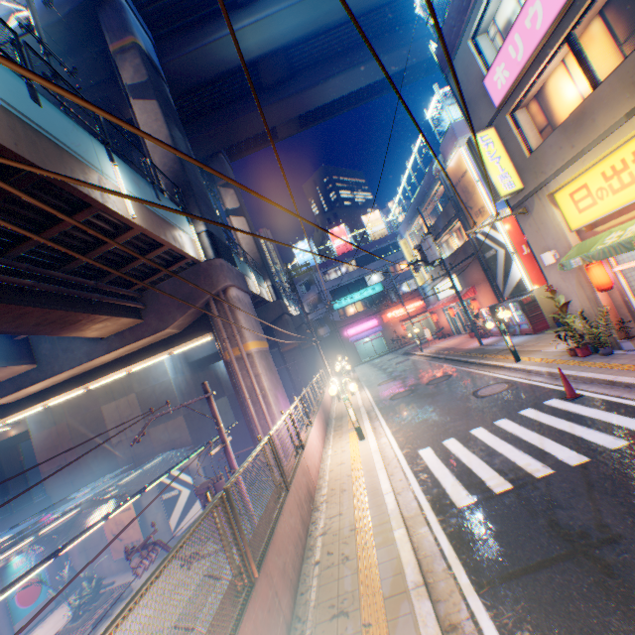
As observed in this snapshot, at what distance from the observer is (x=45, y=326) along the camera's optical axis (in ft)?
36.2

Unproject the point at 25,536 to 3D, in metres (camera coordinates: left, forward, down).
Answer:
(14.37, 15.62, 10.76)

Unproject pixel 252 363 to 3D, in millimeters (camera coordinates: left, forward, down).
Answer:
(2989, 14602, 2122)

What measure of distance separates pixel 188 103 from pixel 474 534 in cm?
3162

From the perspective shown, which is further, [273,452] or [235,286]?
[235,286]

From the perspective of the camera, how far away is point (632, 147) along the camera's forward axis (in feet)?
24.4

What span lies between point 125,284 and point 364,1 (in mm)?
24337

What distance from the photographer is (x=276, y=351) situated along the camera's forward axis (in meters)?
74.7

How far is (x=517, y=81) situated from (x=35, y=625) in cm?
3794

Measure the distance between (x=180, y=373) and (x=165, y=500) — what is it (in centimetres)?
925

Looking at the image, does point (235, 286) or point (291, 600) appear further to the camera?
point (235, 286)

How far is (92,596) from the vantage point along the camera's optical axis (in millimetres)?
18844

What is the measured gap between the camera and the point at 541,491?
216 inches

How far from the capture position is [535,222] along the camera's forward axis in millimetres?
11188

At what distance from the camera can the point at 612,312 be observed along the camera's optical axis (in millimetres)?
9844

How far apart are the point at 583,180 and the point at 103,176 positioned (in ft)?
44.8

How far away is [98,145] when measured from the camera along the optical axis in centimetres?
952

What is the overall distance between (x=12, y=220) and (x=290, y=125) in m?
29.7

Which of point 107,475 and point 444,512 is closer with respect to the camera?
point 444,512

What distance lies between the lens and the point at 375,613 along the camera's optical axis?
415 centimetres

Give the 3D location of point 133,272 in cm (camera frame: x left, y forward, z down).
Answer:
(764, 1319, -188)

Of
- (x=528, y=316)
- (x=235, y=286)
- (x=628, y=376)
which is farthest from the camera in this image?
(x=528, y=316)

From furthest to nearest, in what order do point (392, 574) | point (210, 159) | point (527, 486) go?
point (210, 159), point (527, 486), point (392, 574)
